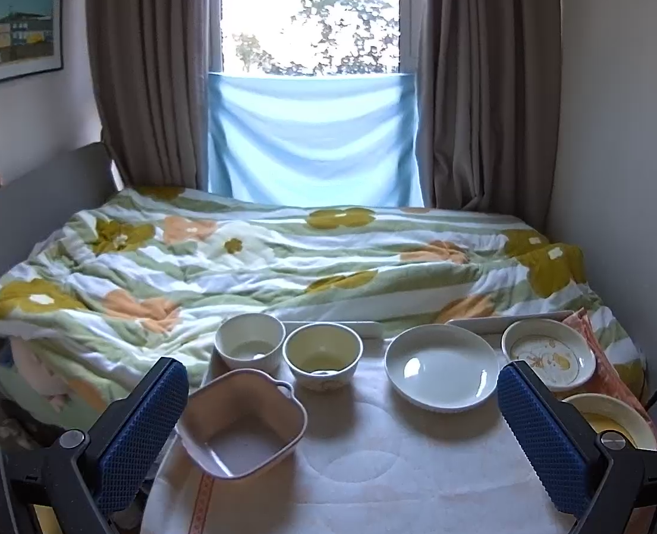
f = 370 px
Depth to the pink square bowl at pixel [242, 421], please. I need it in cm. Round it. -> 46 cm.
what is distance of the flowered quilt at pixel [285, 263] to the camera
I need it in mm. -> Around 1174 mm.
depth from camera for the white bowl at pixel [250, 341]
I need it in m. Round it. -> Estimated at 0.59 m.
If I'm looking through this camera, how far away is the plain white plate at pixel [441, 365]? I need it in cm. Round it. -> Approximately 55 cm.
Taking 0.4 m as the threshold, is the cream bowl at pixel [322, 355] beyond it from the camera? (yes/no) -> yes
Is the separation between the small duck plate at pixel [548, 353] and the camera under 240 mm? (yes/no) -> no
